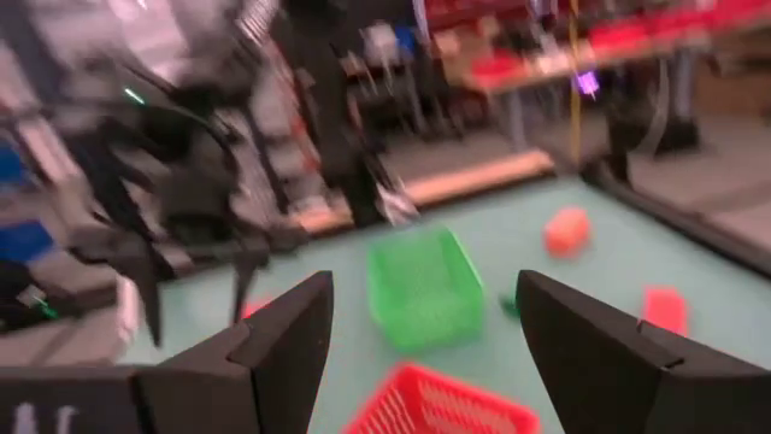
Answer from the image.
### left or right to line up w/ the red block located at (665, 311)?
Right.

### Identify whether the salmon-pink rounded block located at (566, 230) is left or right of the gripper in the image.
Right!

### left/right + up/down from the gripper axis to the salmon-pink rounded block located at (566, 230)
Shift 207 mm right and 124 mm down.

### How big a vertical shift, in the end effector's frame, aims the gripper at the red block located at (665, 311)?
144 mm down in the tool frame.

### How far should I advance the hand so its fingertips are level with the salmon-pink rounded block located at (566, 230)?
Estimated 341 mm.

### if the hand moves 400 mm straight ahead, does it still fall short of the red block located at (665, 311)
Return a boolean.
False

